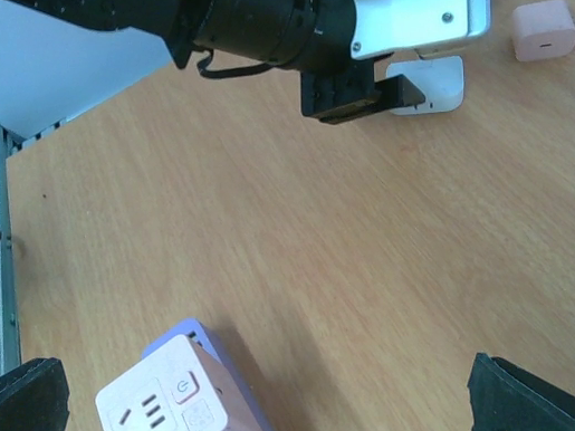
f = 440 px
Increasing the gripper's distance from the white adapter at pixel (x=179, y=423) requires a lateral move to the right.
From the pale pink cube socket at pixel (x=543, y=25), the jaws are off to the left as seen in the photo.
In distance from the camera, the white adapter at pixel (x=179, y=423) compared with the pale pink cube socket at pixel (x=543, y=25) is closer.
For the white adapter at pixel (x=179, y=423) versus the pale pink cube socket at pixel (x=543, y=25) in the camera frame, the vertical direction is down.
